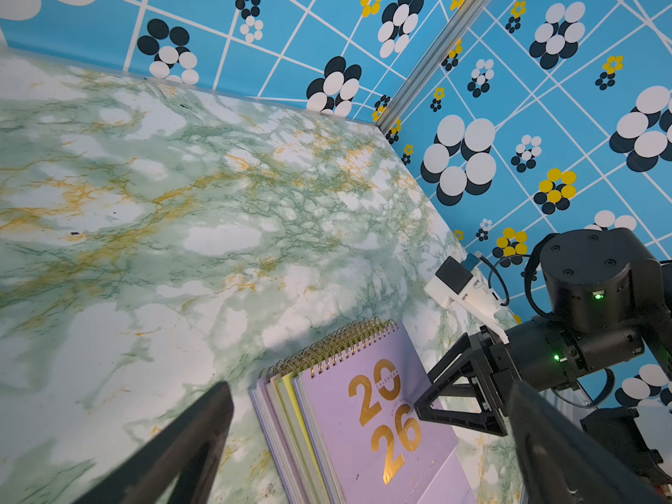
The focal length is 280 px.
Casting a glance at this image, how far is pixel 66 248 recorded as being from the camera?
257 millimetres

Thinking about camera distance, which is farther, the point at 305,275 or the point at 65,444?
the point at 305,275

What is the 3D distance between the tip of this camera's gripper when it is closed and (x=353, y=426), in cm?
18.1

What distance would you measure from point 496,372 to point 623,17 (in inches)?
28.40

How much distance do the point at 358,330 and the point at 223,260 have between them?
0.168 meters

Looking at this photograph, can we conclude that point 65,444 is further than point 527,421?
Yes

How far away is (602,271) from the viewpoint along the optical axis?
0.187 m

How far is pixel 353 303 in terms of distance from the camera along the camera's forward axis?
398 mm

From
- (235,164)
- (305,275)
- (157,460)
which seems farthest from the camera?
(235,164)

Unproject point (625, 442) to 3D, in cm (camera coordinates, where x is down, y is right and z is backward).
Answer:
(23.9, 38.6, -34.9)

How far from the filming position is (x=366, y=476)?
0.781ft

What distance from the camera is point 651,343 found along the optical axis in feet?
0.670

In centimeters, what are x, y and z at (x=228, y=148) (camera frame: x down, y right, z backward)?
(-14.2, -15.3, -42.0)

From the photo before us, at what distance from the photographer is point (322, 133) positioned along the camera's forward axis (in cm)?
60.2

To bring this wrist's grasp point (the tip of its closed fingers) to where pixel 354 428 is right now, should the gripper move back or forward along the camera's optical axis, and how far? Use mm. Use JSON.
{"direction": "forward", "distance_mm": 154}

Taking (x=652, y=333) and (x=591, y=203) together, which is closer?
(x=652, y=333)

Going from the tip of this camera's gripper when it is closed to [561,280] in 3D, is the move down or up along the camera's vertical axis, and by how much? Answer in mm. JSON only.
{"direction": "up", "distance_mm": 25}

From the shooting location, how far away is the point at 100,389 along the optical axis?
225mm

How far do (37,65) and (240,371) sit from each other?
0.371 metres

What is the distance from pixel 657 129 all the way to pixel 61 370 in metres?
0.904

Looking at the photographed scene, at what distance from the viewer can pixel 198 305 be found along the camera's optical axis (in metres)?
0.288

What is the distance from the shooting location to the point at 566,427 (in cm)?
6.9

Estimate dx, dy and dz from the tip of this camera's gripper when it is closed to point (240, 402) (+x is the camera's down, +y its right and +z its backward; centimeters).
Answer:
(7.8, -9.2, -16.8)

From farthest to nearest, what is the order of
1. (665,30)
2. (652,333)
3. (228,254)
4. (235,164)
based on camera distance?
(665,30) → (235,164) → (228,254) → (652,333)

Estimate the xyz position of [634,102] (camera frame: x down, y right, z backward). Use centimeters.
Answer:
(-28.0, 59.7, -48.7)

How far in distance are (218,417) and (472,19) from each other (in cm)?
89.6

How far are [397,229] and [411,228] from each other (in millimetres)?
53
